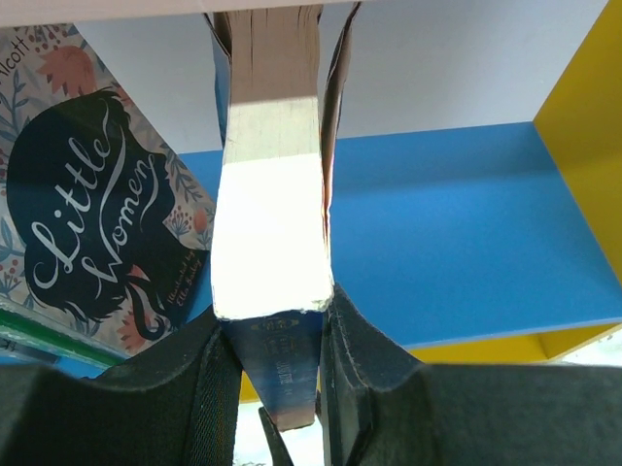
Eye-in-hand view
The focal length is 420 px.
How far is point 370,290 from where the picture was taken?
32.2 centimeters
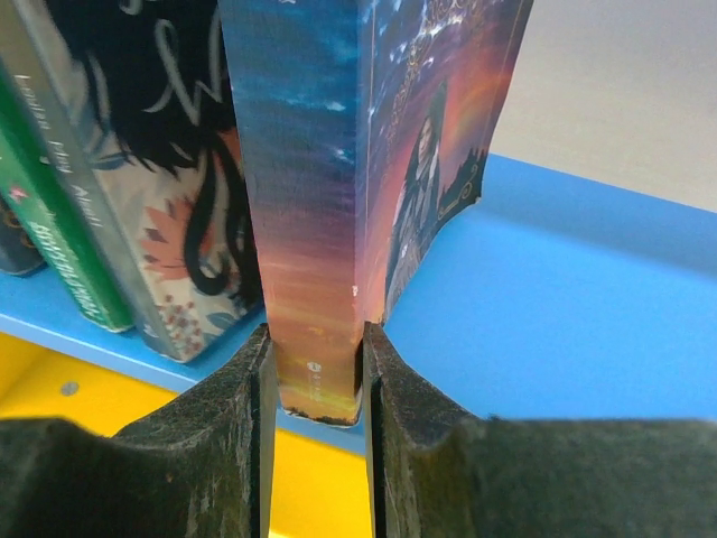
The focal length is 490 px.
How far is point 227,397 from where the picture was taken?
8.7 centimeters
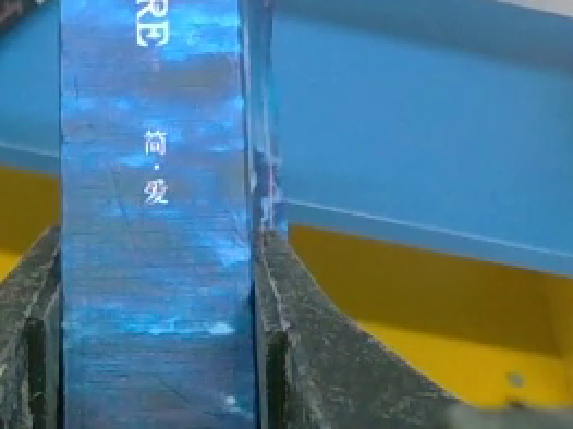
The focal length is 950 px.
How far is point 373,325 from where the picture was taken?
53.7 centimeters
